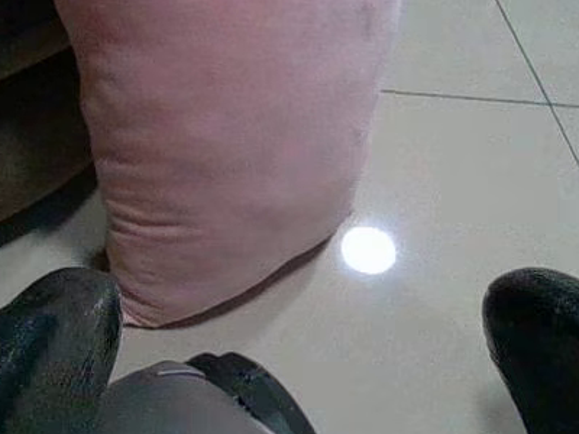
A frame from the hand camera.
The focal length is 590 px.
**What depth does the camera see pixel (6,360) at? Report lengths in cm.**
approx. 6.6 centimeters

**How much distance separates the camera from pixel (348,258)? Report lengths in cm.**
approx. 58.0 centimeters

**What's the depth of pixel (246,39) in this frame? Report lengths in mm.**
approx. 331 millimeters

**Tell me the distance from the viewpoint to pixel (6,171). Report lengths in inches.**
approx. 18.1 inches

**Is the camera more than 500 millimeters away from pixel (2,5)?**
no

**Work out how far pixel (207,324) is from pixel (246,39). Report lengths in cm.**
approx. 25.9 centimeters

